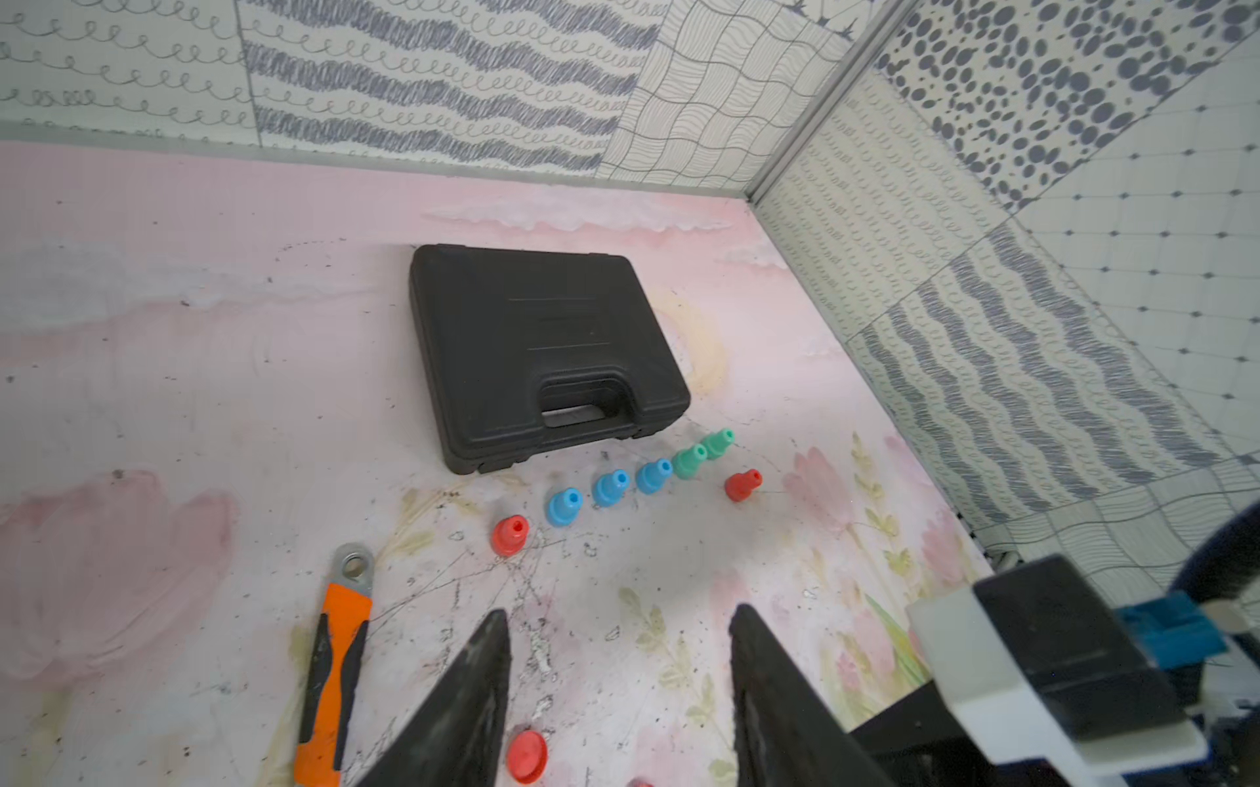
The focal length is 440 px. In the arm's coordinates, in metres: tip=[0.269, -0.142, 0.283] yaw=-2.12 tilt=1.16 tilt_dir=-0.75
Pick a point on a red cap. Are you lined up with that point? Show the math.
Red cap: pixel (527, 754)
Where the gripper would land if lowered straight down: (451, 703)
Error right in the image ≈ 0.054 m
Error up in the image ≈ -0.025 m
Image right, in the arm's axes = (cos(yaw), sin(yaw)) = (cos(-2.12), sin(-2.12)) = (-0.522, -0.853)
Image up, in the arm's axes = (-sin(yaw), cos(yaw)) = (0.853, -0.522)
Move = error right * image right + error up * image up = 0.054 * (-0.522, -0.853) + (-0.025) * (0.853, -0.522) = (-0.050, -0.033) m
Goal = tip + move = (0.269, -0.142) + (-0.050, -0.033) = (0.219, -0.175) m
Distance to move = sqrt((-0.050)^2 + (-0.033)^2) = 0.060 m
Lined up (within 0.02 m)? 0.060 >= 0.02, so no
